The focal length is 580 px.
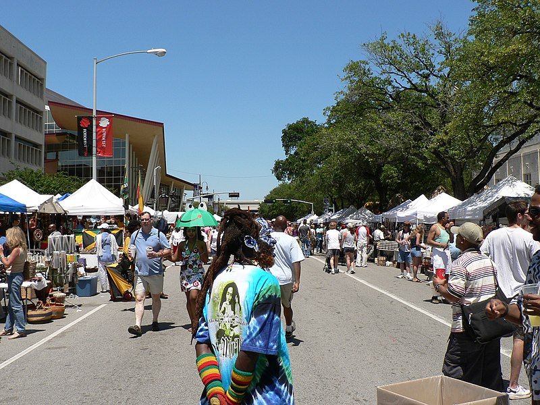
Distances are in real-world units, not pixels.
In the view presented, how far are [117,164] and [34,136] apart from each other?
44.6ft

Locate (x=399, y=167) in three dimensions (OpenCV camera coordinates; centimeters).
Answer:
(856, -233, 3812)

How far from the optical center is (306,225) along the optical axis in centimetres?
3328

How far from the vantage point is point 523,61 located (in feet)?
55.6

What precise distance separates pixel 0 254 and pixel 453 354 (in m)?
7.00

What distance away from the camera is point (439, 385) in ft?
10.9

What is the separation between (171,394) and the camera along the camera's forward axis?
578cm

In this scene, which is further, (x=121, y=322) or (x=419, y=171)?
(x=419, y=171)

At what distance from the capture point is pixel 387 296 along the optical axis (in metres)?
14.0

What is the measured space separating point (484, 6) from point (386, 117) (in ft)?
24.1

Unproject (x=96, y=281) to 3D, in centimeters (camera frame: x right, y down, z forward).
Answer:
(-438, 201, 1465)

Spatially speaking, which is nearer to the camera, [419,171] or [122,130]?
[419,171]

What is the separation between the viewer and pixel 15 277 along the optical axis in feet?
29.3

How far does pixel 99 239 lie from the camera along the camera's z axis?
14.7 m

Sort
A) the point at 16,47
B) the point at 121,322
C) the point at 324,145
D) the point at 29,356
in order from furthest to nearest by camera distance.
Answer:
the point at 16,47, the point at 324,145, the point at 121,322, the point at 29,356

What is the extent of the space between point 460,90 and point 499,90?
4774mm

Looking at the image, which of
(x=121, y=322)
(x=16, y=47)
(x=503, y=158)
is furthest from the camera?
(x=16, y=47)

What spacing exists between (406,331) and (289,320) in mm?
2085

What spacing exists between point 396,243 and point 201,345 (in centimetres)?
2370

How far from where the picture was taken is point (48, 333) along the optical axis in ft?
30.7

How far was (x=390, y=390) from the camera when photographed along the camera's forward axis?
3031mm

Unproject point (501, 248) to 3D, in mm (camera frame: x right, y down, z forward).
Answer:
(2567, 512, 6410)

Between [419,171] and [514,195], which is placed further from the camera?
[419,171]
